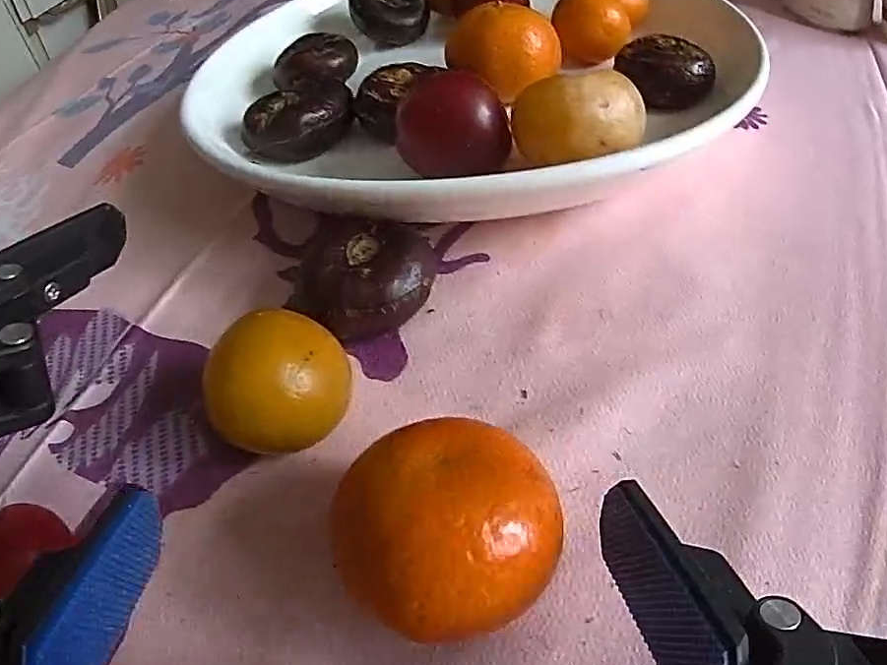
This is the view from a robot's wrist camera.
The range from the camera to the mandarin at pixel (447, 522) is 9.7 centimetres.
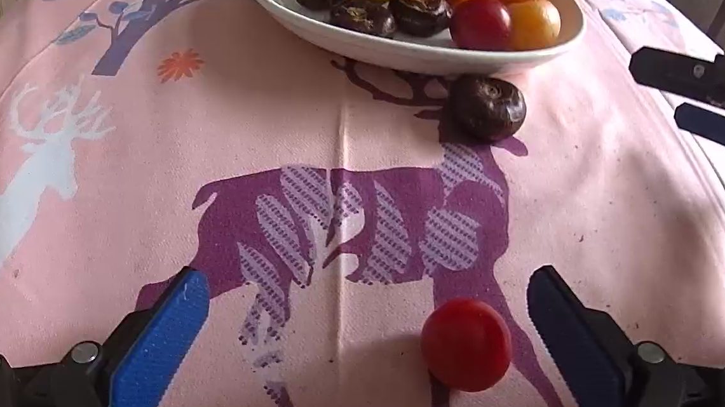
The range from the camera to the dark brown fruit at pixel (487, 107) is 18.5 centimetres.
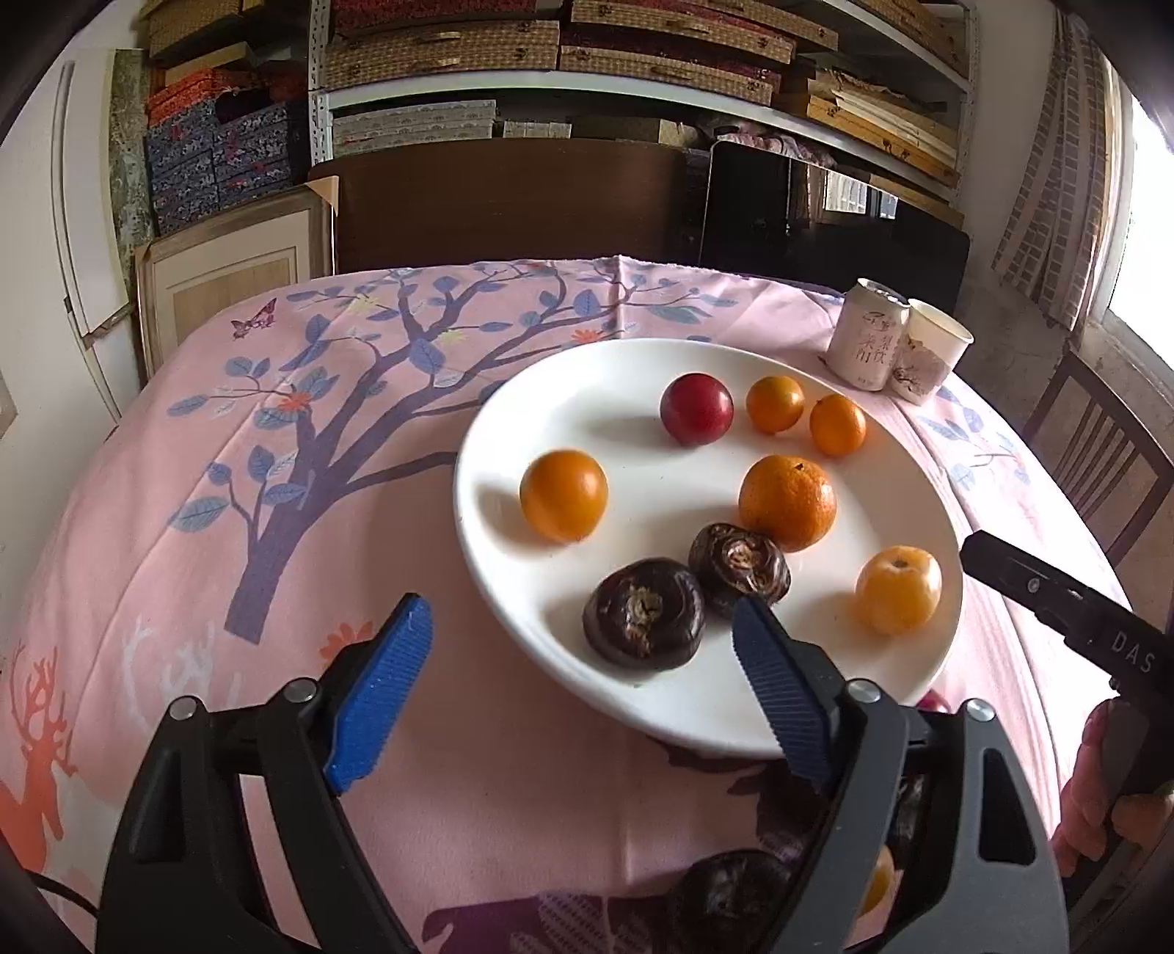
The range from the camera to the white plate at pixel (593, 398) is 26.2 centimetres.
